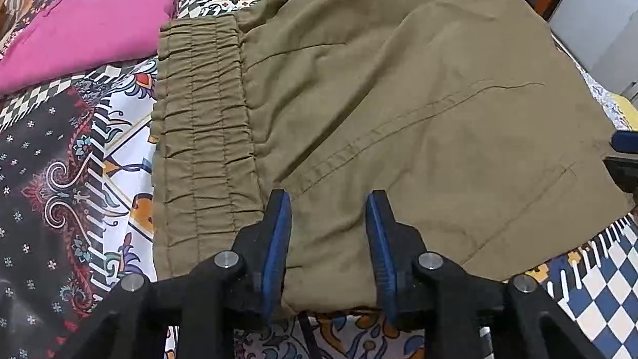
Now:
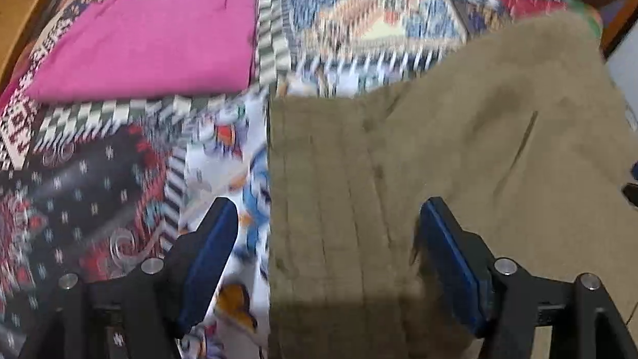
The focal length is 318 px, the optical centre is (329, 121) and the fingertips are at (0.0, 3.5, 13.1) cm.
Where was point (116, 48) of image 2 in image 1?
[59, 38]
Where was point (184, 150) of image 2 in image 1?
[109, 96]
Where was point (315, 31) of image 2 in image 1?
out of view
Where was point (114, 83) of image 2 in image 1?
[57, 63]
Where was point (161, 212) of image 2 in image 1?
[89, 144]
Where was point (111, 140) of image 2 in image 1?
[53, 101]
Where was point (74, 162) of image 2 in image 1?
[24, 122]
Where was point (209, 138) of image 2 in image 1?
[130, 84]
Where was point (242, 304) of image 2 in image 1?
[151, 214]
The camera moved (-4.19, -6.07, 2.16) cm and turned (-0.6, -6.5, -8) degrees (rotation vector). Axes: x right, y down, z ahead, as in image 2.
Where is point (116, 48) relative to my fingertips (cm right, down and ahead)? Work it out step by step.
Same point in image 1: (59, 38)
Lens distortion: too large to triangulate
Depth: about 24.7 cm
Right of the camera: about -20.3 cm
Down from the camera: about -6.9 cm
Offset = (right, down, depth) - fingertips = (-20.3, -6.9, 24.7) - (0.0, 3.5, 13.1) = (-20.3, -10.4, 11.6) cm
Is that point where the fingertips would close? no
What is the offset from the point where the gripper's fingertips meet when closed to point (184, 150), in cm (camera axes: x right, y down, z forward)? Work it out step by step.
Same point in image 1: (109, 96)
Lens distortion: too large to triangulate
Depth: about 18.7 cm
Right of the camera: about -9.3 cm
Down from the camera: about 1.9 cm
Offset = (right, down, depth) - fingertips = (-9.3, 1.9, 18.7) - (0.0, 3.5, 13.1) = (-9.3, -1.6, 5.6) cm
Is that point where the fingertips would close? no
